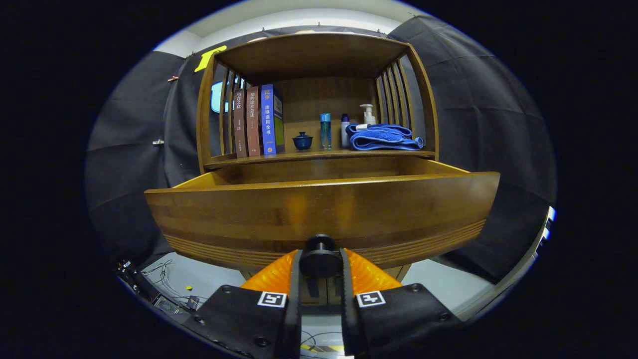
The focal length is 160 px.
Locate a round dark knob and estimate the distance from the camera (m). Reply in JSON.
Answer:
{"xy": [320, 257], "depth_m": 0.121}

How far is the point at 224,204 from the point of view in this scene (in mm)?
148

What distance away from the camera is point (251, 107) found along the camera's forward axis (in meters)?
0.42

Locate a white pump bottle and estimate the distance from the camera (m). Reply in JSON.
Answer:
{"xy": [368, 115], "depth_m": 0.525}

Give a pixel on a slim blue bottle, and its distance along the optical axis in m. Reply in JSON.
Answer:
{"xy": [326, 130], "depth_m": 0.541}

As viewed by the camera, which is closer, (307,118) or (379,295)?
(379,295)

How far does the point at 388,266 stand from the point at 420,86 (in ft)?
1.50

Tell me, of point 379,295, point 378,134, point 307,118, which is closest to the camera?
point 379,295

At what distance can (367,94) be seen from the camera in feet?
1.91

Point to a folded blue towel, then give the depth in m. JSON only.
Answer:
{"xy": [384, 137], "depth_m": 0.349}

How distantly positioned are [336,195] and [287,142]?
57.0 centimetres

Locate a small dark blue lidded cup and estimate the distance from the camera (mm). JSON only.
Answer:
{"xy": [302, 141], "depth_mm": 529}

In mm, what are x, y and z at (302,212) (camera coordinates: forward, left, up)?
(150, 19, -28)

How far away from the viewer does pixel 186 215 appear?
15.2cm

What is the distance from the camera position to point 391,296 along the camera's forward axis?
0.201ft

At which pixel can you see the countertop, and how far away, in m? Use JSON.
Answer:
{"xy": [319, 155], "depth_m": 0.312}

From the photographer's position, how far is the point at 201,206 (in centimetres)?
14.8

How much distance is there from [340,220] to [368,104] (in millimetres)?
540

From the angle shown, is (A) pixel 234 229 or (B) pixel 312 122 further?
(B) pixel 312 122

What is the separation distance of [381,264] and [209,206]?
0.21m

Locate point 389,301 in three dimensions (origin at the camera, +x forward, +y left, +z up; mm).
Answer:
(57, -33, -67)

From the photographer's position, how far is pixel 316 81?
55.4 centimetres

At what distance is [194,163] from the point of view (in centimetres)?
103.6
